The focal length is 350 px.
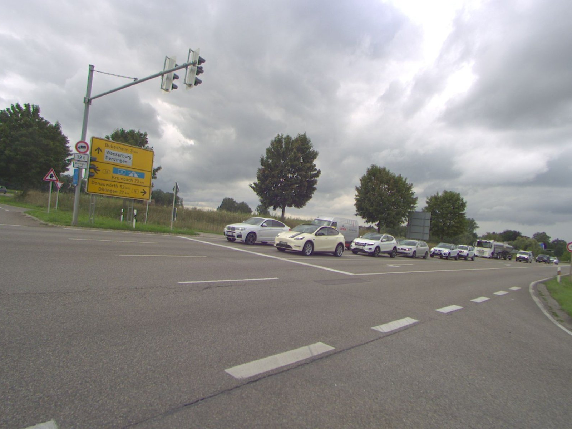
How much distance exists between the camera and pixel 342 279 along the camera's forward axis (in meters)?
10.7

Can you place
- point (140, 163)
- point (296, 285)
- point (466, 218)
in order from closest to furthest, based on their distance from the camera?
point (296, 285) → point (140, 163) → point (466, 218)

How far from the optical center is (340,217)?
27395 millimetres

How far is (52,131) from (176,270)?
43.6 metres

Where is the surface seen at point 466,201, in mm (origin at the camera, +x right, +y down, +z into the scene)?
(31957, -2231, 62941)

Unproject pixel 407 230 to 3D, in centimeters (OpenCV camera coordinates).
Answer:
(1849, 230, 5366)

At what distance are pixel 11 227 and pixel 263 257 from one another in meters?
9.49

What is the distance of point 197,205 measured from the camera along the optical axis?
1498 inches

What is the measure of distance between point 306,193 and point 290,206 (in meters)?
2.43

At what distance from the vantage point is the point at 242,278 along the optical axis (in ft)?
28.0

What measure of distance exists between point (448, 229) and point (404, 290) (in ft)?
190

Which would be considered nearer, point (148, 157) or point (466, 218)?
point (148, 157)

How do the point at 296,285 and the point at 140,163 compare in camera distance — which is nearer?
the point at 296,285

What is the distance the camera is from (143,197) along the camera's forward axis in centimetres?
2003

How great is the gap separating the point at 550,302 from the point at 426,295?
211 inches

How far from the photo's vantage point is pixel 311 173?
3862 cm

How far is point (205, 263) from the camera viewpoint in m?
10.2

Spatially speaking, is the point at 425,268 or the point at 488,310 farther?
the point at 425,268

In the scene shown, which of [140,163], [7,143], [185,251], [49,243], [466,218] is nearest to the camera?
[49,243]

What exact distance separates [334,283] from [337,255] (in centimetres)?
991

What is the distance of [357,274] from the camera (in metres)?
12.6

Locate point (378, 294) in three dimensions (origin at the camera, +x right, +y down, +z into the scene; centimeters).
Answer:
(234, 195, 886)

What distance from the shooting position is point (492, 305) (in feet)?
31.6
